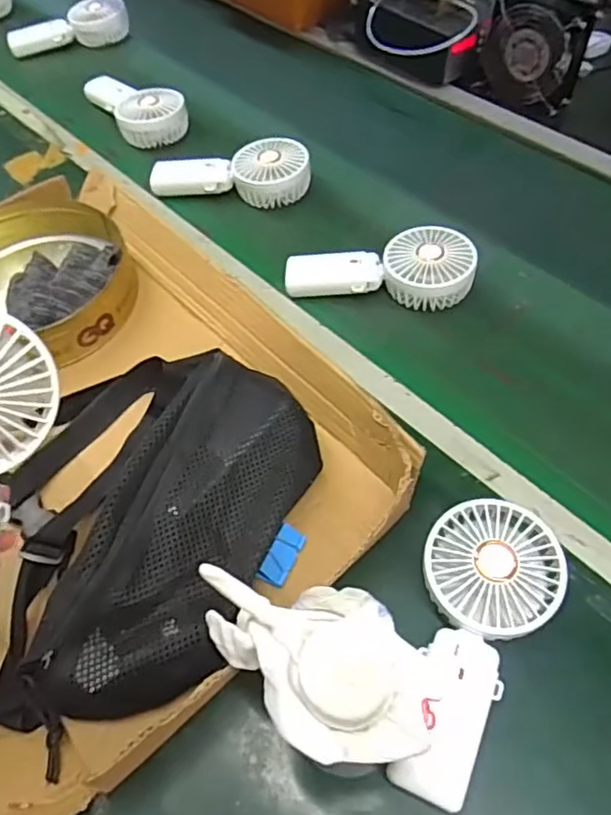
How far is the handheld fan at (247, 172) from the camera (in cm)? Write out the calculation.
Edges: (150, 173), (311, 173)
Real size ≈ 18.9 cm
Size in the image = 311 - 150 = 161 px
Focal length ≈ 610 px
Distance = focal length * real size / size in the image = 610 * 18.9 / 161 = 71.6 cm
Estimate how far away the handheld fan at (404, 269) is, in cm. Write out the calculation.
Edges: (284, 268), (477, 268)
Real size ≈ 19.2 cm
Size in the image = 477 - 284 = 193 px
Distance = focal length * real size / size in the image = 610 * 19.2 / 193 = 60.7 cm
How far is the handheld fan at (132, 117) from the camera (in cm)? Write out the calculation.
Edges: (85, 96), (188, 117)
Real size ≈ 13.9 cm
Size in the image = sqrt((188 - 85)^2 + (117 - 96)^2) = 105 px
Distance = focal length * real size / size in the image = 610 * 13.9 / 105 = 80.8 cm
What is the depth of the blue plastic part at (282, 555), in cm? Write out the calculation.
Edges: (296, 529), (268, 584)
Real size ≈ 4.5 cm
Size in the image = sqrt((296 - 268)^2 + (584 - 529)^2) = 62 px
Distance = focal length * real size / size in the image = 610 * 4.5 / 62 = 44.3 cm
